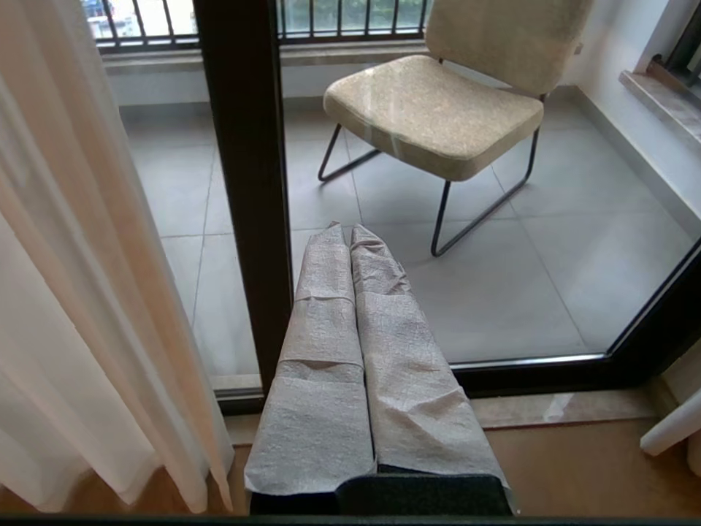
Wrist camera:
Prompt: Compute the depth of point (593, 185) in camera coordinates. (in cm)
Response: Approx. 170.9 centimetres

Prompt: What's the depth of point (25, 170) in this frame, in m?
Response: Approx. 0.405 metres

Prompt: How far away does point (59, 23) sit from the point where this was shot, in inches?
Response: Approx. 14.6 inches

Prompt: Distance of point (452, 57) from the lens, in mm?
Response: Approx. 1541 millimetres

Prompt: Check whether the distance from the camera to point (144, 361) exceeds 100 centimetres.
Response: No

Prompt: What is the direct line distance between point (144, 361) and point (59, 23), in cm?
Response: Approx. 40.7 centimetres

